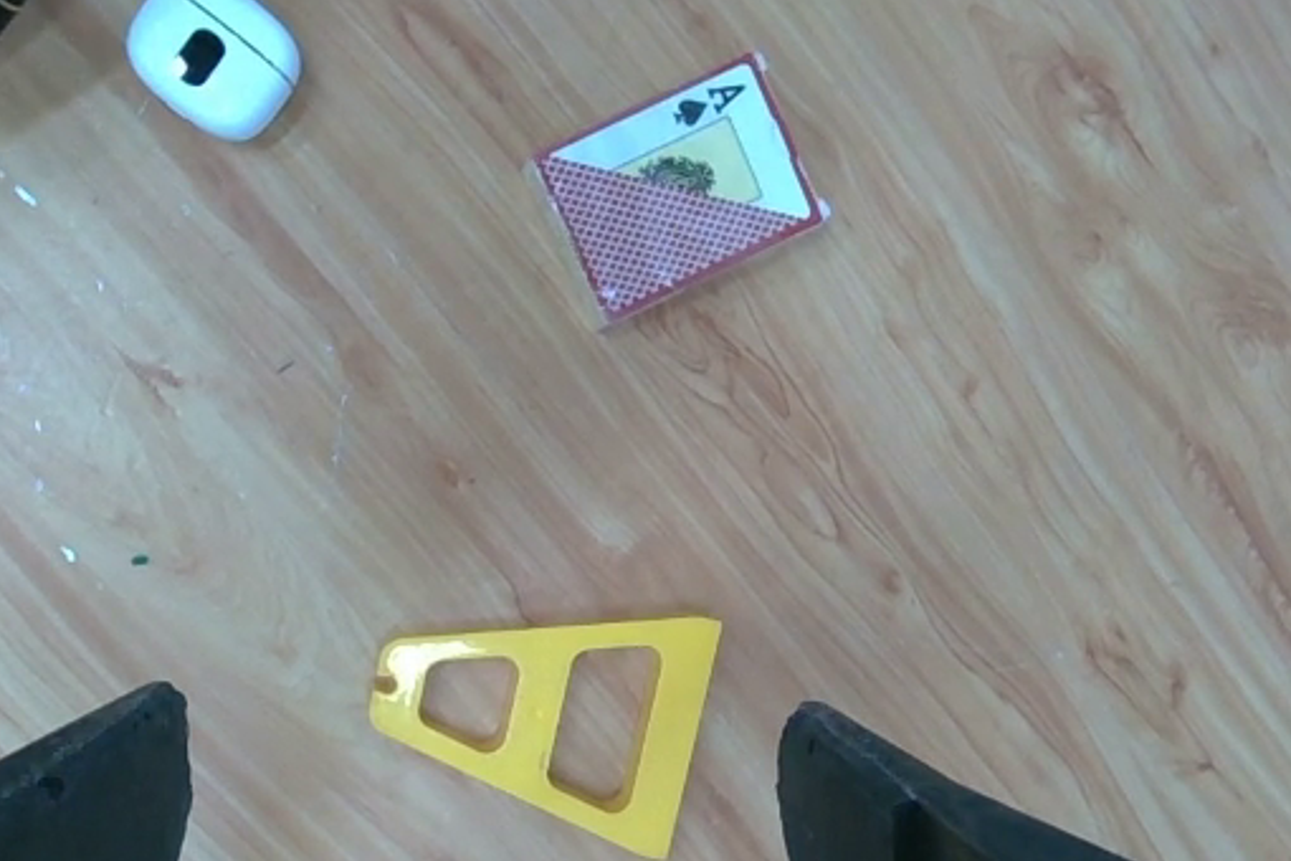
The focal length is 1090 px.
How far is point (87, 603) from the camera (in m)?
0.395
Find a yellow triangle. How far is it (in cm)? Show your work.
Location: (636, 816)
Edges: (377, 665), (695, 741)
Size in the image = sqrt((695 - 377)**2 + (741 - 665)**2) = 327 px
Actual size ~ 12.5 cm
Depth = focal length * actual size / size in the image = 1090 * 12.5 / 327 = 41.7 cm
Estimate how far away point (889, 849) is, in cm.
10.0
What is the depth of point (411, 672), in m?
0.400
